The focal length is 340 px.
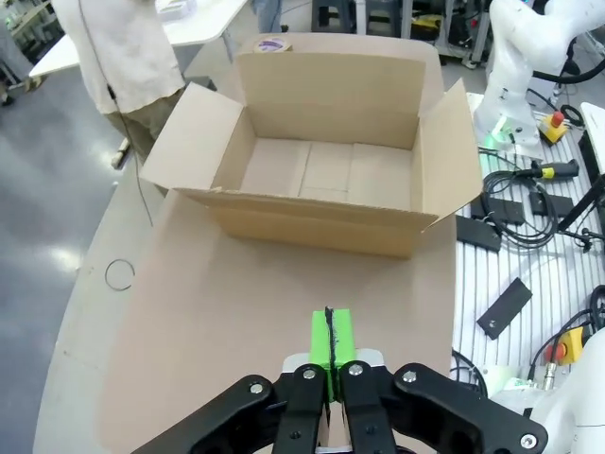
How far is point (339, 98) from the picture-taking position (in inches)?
24.65

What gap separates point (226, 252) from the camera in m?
0.633

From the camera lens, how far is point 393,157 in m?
0.693

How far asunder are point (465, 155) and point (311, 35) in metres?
0.743

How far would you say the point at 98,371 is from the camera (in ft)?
4.637

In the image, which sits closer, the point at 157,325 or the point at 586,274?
the point at 157,325

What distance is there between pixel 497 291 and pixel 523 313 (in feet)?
0.270

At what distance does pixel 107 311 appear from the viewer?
1.560 m

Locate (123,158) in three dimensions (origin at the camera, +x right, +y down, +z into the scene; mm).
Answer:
(-1193, -488, 2059)

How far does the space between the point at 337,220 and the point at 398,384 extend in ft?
1.350

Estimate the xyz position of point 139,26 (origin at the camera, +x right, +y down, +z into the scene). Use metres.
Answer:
(-0.482, -0.609, 0.815)

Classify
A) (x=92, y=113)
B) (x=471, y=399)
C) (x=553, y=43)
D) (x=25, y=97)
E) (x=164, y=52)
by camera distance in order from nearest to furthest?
1. (x=471, y=399)
2. (x=553, y=43)
3. (x=164, y=52)
4. (x=92, y=113)
5. (x=25, y=97)

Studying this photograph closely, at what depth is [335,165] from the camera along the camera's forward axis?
2.290 feet

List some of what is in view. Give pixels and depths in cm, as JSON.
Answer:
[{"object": "beige table", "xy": [216, 321], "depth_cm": 57.3}]

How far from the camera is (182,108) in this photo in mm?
592

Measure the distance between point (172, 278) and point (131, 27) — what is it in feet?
2.481

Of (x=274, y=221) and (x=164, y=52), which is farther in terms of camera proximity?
(x=164, y=52)

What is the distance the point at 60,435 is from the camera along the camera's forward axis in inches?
49.26
